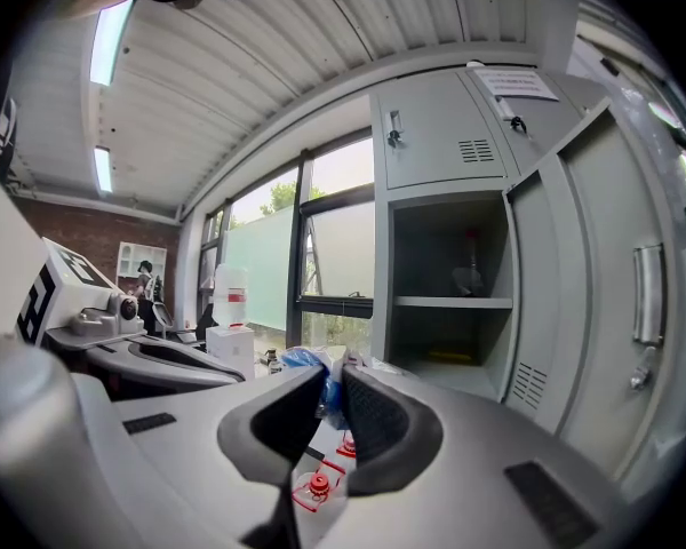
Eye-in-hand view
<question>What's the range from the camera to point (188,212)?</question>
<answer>~2764 millimetres</answer>
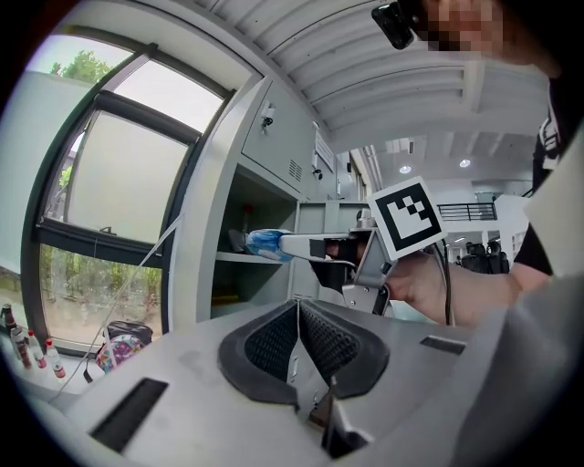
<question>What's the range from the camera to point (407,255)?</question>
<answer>~122 millimetres</answer>
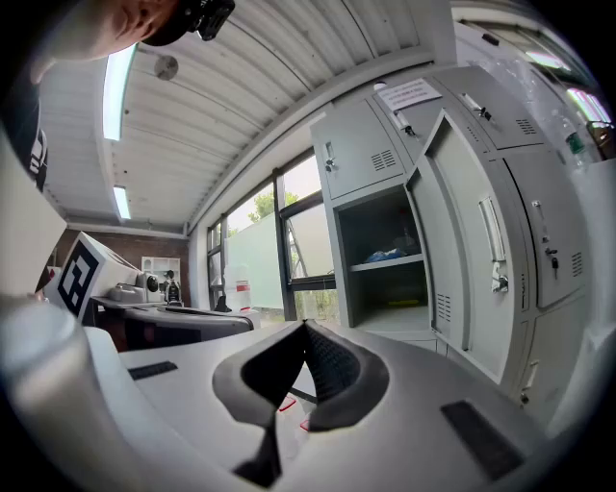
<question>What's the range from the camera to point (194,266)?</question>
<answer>~3022 millimetres</answer>
